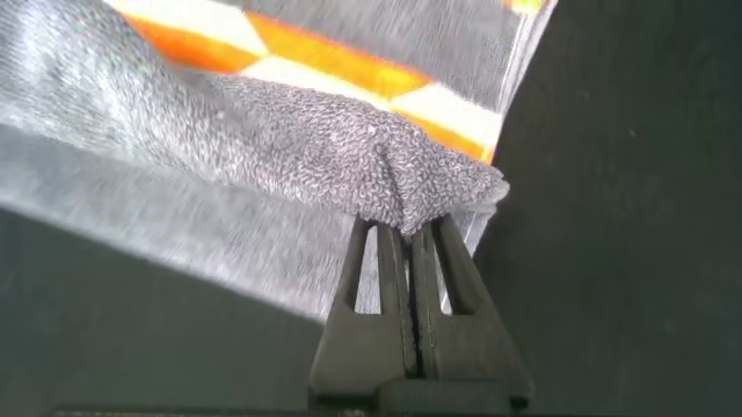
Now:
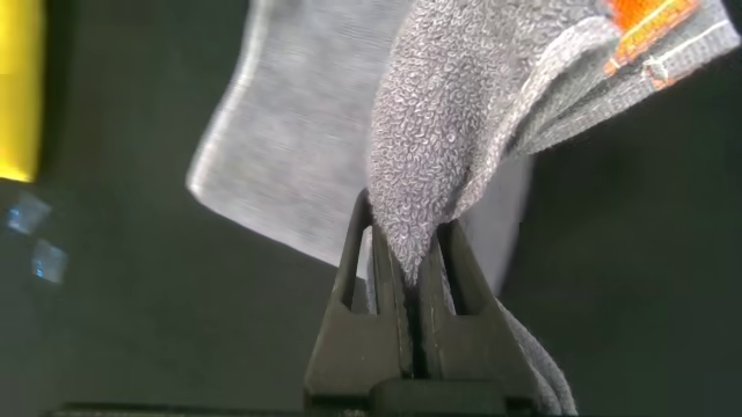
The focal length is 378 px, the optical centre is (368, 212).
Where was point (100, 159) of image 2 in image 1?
out of view
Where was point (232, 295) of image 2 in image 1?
[53, 301]
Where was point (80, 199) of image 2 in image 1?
out of view
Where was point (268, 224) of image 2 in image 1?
[78, 211]
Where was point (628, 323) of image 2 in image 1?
[517, 302]
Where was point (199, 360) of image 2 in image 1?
[26, 381]
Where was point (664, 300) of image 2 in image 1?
[557, 271]
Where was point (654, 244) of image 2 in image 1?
[539, 204]
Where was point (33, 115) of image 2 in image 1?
out of view
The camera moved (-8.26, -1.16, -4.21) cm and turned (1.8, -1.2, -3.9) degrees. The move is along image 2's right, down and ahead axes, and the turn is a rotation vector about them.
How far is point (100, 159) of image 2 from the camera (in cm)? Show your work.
Match in image 1: out of view, so can't triangulate
Depth by eye ≈ 25.0 cm
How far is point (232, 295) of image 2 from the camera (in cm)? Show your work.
Match in image 1: (53, 301)
Lens distortion: small
With the camera's turn undone = (53, 301) rotated by (-1.8, 1.2, 3.9) degrees = (58, 291)
Parallax in x = 58 − 232 = -174 px
Pixels from centre = 58 − 368 = -310 px
Depth = (focal length × move right − pixels from centre × move ahead) / parallax = (378 × (-8.26) − (-310) × (-4.21)) / (-174) = (-3122.28 − 1305.1) / (-174) = -4427.38 / (-174) = 25.4 cm
